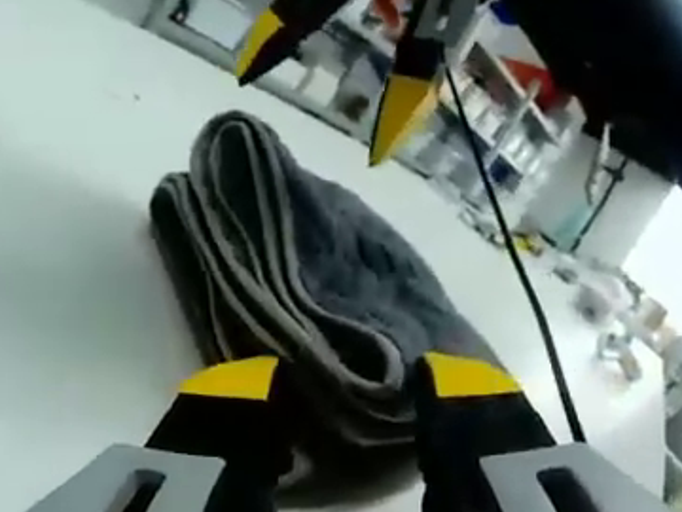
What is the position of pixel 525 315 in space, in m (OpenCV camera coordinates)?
(0.284, 0.102, 0.578)

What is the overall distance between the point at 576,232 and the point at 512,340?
1.86m

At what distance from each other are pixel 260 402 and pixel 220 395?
0.01 m

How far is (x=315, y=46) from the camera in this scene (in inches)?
105.04

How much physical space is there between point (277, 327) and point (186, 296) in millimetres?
67

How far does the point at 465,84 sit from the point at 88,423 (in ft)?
10.85

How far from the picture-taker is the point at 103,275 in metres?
0.16

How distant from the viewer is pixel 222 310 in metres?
0.16

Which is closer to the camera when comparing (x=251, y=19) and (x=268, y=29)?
(x=268, y=29)

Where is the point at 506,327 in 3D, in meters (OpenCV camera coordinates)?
(0.204, 0.095, 0.468)

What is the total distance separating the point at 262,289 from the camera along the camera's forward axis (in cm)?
15.5

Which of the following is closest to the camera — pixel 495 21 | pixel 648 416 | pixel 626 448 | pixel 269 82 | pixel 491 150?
pixel 626 448

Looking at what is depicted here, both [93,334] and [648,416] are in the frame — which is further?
[648,416]

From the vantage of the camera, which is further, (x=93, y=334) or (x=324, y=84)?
(x=324, y=84)

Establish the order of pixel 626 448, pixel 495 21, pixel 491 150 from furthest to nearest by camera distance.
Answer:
pixel 491 150, pixel 495 21, pixel 626 448

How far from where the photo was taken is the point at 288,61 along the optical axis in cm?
236.0

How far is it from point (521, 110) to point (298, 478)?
12.899 feet

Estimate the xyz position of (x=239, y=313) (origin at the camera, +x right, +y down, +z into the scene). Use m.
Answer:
(-0.039, 0.023, 0.154)

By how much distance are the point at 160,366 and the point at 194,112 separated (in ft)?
1.31

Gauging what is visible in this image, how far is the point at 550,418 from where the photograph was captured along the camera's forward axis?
306 mm

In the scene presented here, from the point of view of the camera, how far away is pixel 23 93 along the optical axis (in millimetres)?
220

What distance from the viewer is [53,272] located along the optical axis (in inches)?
5.52

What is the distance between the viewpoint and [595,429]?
33.1cm
